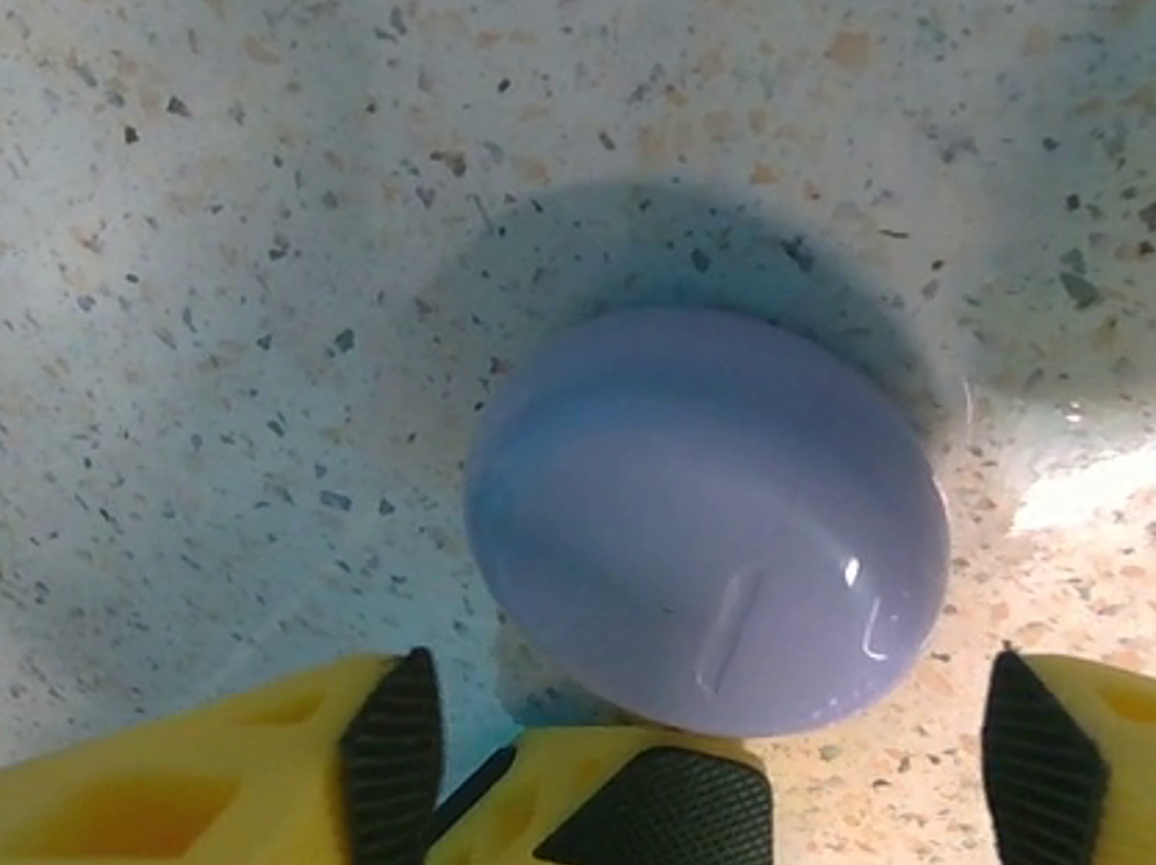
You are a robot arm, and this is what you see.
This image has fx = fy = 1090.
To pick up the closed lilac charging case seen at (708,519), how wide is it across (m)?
0.046m
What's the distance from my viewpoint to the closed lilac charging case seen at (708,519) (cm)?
9.6cm
